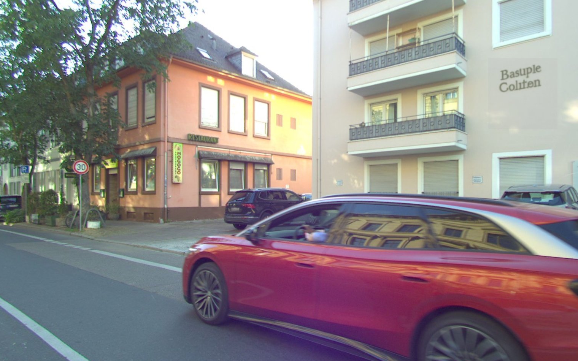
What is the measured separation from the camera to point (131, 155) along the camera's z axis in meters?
20.8

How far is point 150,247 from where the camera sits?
11.5m

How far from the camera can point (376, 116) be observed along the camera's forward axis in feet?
55.3

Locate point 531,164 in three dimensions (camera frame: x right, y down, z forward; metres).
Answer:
(8.09, -0.52, 12.49)

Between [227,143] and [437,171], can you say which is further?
[227,143]

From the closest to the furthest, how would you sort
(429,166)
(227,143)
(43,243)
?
(43,243) → (429,166) → (227,143)

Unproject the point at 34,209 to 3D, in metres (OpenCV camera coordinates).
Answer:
(-14.09, 1.55, 21.22)

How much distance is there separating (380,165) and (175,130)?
10.6 metres

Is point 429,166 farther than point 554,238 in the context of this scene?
Yes

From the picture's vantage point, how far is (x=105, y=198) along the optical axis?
23487 millimetres

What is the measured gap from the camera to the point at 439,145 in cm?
1331

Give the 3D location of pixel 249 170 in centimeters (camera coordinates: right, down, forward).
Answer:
(-244, -58, 2363)

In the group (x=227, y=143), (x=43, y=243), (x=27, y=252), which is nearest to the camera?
(x=27, y=252)

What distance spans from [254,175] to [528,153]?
1535cm

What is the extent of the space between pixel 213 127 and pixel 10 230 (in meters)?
11.1

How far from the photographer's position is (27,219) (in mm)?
21647

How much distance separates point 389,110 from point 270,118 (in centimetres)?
1054

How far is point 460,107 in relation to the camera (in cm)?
1403

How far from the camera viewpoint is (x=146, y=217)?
20272 mm

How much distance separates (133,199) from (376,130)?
13789mm

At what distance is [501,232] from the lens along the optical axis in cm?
274

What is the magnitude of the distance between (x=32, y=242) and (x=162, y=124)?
8.11 meters

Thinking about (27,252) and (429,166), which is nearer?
(27,252)
